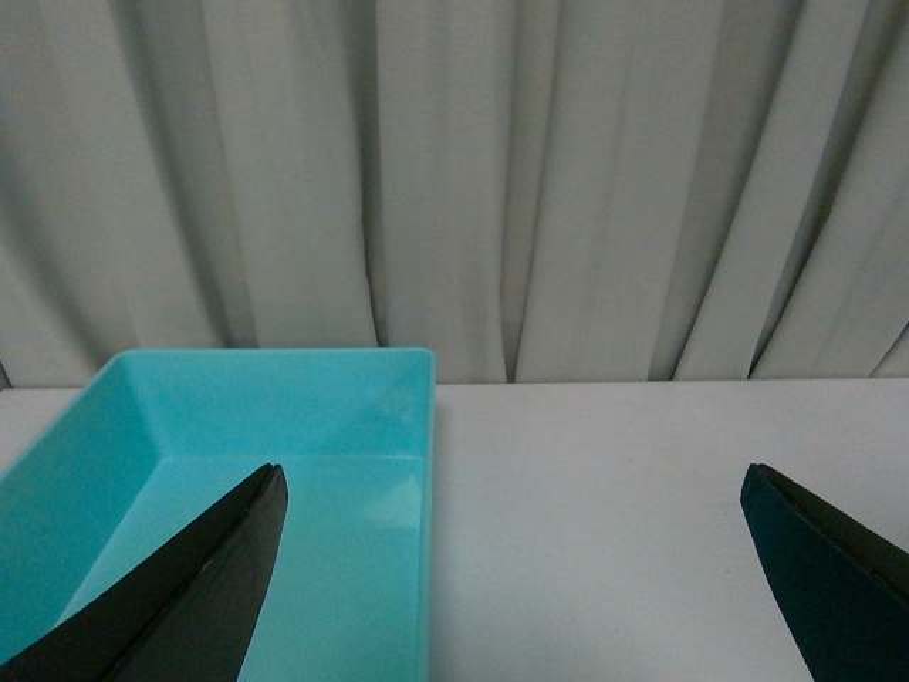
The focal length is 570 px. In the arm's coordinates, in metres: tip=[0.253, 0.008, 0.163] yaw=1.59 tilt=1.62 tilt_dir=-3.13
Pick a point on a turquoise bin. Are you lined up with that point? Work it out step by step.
Turquoise bin: pixel (168, 426)
Spot straight below the gripper: below the image
Gap right in the image ~ -0.237 m
Gap up in the image ~ 0.301 m
Image right, in the arm's axes = (cos(yaw), sin(yaw)) = (cos(1.59), sin(1.59)) = (-0.019, 1.000)
Image up, in the arm's axes = (-sin(yaw), cos(yaw)) = (-1.000, -0.019)
Move = gap right * image right + gap up * image up = -0.237 * (-0.019, 1.000) + 0.301 * (-1.000, -0.019) = (-0.296, -0.243) m
New position = tip + move = (0.253, 0.008) + (-0.296, -0.243) = (-0.043, -0.235) m
Distance to move = sqrt((-0.296)**2 + (-0.243)**2) = 0.383 m
Lined up (within 0.02 m)? 0.383 >= 0.02, so no
